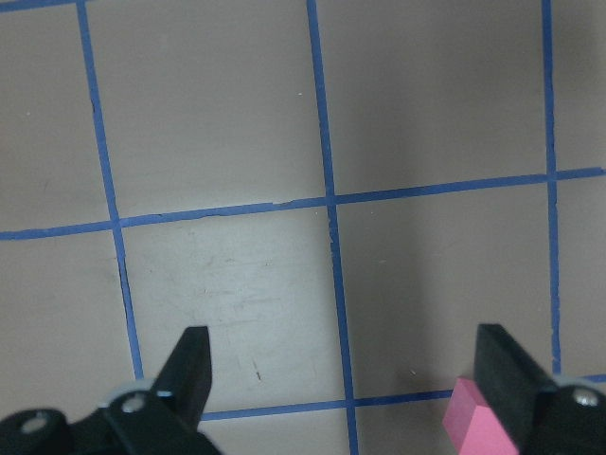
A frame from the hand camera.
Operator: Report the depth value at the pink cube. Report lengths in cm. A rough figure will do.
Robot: I'd estimate 44 cm.
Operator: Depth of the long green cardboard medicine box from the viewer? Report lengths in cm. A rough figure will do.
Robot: I can't see the long green cardboard medicine box here.
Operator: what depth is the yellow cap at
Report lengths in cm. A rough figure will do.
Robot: No yellow cap in view, so I can't say.
